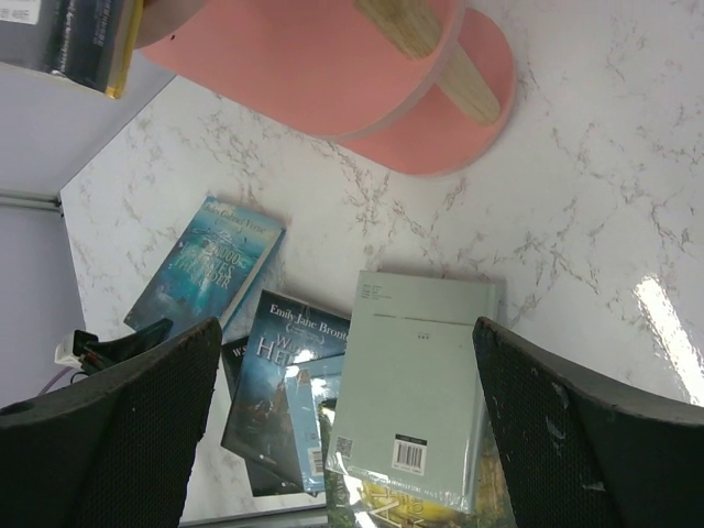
> In this image, is the teal book at <206, 275> narrower than 9 centimetres? Format: JSON
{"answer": false}
> Depth comparison between the grey book at <409, 424> and the dark blue book at <292, 332>: which is farther? Format: JSON
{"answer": "dark blue book"}
> Determine the distance from the teal book at <206, 275> to the grey book at <409, 424>. Measure in cm. Format: JSON
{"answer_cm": 33.3}
